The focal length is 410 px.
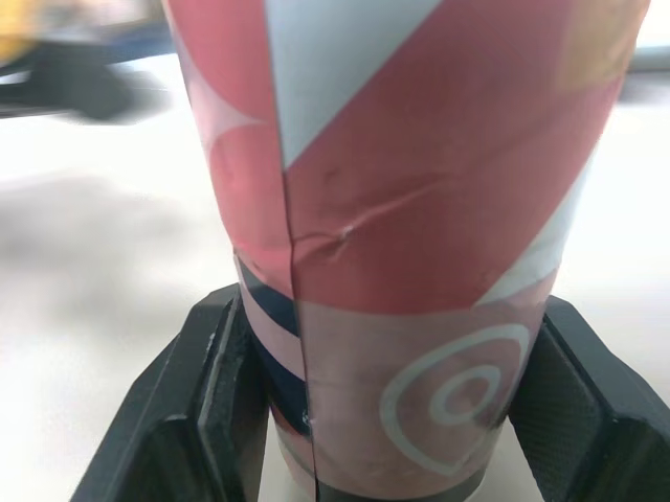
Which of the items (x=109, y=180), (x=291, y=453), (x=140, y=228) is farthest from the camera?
(x=109, y=180)

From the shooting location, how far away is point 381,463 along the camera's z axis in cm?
6.4

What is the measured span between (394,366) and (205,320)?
3.3 cm

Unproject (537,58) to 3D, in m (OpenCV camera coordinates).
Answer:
(0.023, -0.022, 0.045)

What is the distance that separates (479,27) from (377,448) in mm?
57

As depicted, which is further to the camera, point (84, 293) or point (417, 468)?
point (84, 293)

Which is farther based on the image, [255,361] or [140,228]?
[140,228]

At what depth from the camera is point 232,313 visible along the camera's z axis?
71mm

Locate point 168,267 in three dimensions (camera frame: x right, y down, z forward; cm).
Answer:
(-6.5, 0.6, 16.4)

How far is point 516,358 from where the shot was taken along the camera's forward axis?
0.063 meters

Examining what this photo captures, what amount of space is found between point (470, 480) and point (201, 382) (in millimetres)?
50

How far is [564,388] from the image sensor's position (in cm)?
6.2

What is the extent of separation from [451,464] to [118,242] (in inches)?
6.56

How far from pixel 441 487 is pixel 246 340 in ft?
0.134

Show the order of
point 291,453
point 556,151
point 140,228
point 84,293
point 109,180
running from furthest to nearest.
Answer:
point 109,180 > point 140,228 > point 84,293 > point 291,453 > point 556,151

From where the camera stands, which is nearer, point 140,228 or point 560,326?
point 560,326

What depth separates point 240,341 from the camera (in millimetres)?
67

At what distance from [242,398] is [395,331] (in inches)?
1.05

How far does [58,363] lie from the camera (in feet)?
0.405

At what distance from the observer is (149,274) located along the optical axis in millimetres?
160

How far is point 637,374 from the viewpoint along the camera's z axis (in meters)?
0.060

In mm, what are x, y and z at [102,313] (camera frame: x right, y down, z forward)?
(-79, 21, 142)

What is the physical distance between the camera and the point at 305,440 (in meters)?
0.067
